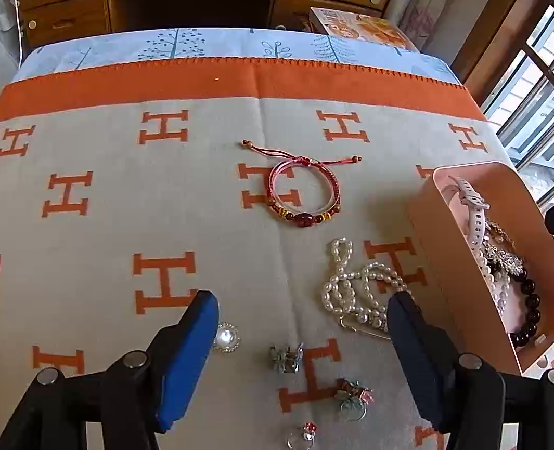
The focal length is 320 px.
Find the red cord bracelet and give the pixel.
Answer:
(300, 189)

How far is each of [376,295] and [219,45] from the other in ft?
1.102

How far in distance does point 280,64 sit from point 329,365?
0.317m

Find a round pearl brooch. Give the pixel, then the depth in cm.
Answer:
(226, 338), 19.5 cm

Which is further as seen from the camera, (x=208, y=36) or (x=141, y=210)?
(x=208, y=36)

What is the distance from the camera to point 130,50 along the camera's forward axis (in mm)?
328

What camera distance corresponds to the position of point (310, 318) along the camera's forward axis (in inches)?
8.26

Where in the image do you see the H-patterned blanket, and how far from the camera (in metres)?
(92,239), 0.212 metres

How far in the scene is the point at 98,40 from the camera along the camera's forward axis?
336 millimetres

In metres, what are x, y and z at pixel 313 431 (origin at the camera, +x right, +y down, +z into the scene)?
(0.020, 0.128, 0.168)

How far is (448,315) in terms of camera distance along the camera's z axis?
222 mm

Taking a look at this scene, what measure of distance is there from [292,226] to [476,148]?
0.859 feet

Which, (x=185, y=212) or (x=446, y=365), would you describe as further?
(x=185, y=212)

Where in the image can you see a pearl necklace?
(355, 288)

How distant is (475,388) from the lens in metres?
0.059

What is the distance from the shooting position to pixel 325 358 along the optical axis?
0.647ft

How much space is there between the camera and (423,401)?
0.069m

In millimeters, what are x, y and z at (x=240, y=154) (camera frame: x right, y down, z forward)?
(-32, -60, 268)

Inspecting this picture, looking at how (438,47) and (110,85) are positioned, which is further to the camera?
(438,47)

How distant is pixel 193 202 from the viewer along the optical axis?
23.9cm

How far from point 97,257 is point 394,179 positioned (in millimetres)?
259
